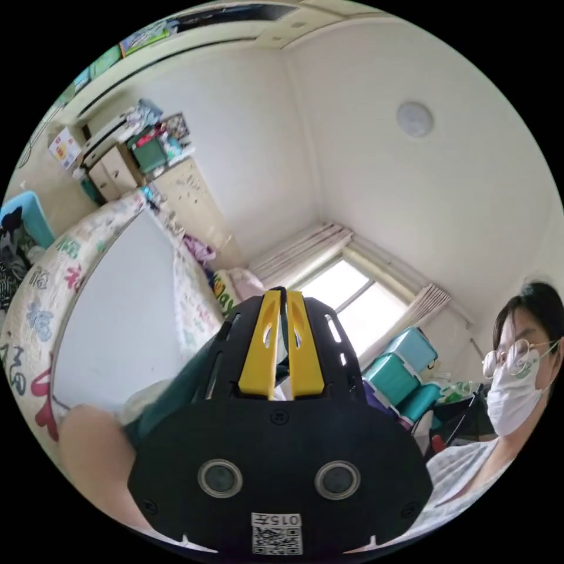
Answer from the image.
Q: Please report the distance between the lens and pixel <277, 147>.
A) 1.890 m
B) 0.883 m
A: A
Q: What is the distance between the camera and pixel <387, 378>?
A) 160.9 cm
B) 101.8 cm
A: B
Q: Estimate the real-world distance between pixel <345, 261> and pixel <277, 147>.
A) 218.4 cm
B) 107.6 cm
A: A
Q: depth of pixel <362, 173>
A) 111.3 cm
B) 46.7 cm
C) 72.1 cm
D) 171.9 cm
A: D
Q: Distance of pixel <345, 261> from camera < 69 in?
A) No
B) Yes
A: A
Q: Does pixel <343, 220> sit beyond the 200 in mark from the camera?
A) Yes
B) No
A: B
